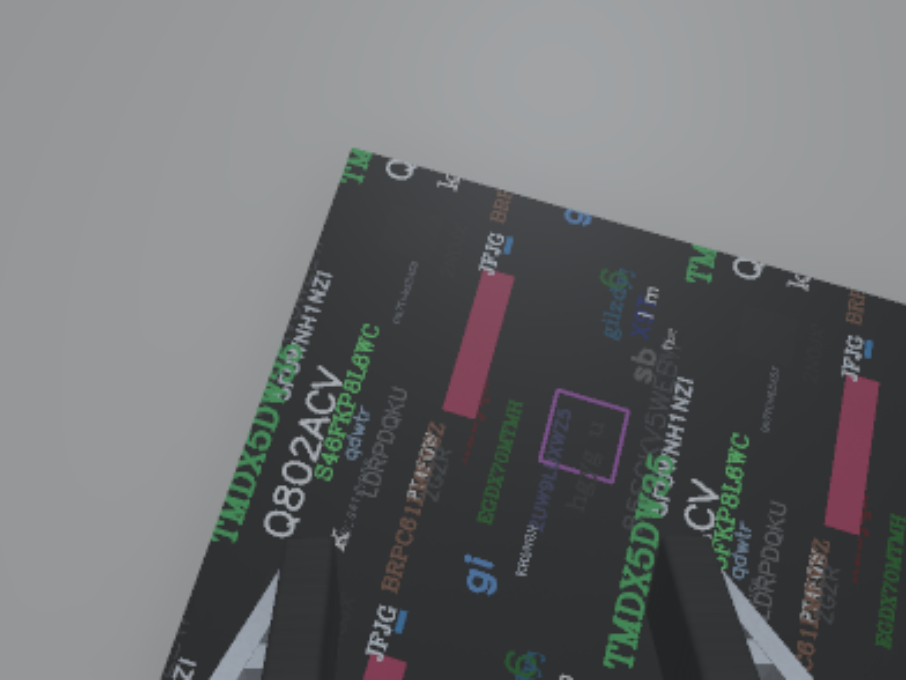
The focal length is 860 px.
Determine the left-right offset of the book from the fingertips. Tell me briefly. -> Laterally, the book lies away from the gripper tips by 4.5 centimeters to the right.
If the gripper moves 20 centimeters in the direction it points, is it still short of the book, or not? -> No
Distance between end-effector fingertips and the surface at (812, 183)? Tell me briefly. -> Measured at the fingertips, my distance to the surface at (812, 183) is 16.6 centimeters.
